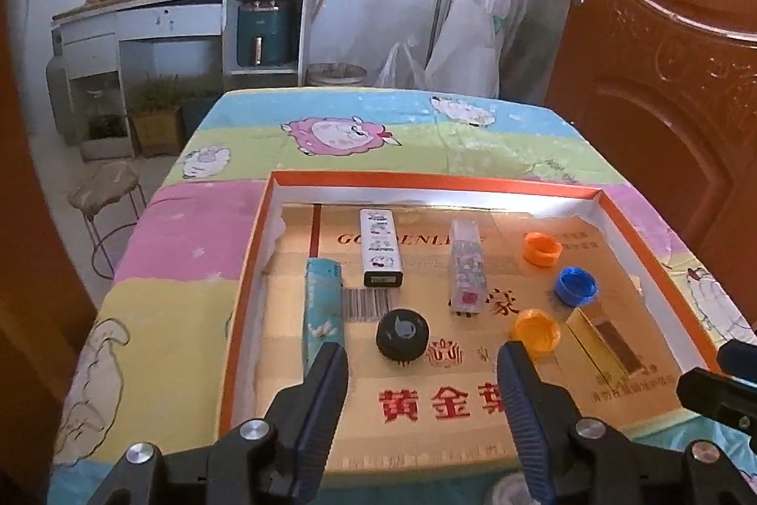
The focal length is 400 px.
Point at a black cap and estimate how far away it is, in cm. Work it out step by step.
Pixel: (402, 332)
Opposite edges: (396, 362), (408, 309)
Size in the image = √((408 - 396)² + (362 - 309)²) = 54 px
Actual size ≈ 3.1 cm
Distance from the camera = focal length · actual size / size in the image = 400 · 3.1 / 54 = 23.0 cm
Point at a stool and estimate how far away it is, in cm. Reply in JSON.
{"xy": [106, 196], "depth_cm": 86.3}
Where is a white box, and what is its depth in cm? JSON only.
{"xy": [379, 249], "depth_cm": 26.9}
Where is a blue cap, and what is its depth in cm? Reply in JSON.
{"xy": [575, 286], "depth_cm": 28.1}
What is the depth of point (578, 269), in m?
0.285
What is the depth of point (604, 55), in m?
0.811
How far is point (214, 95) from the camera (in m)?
1.517
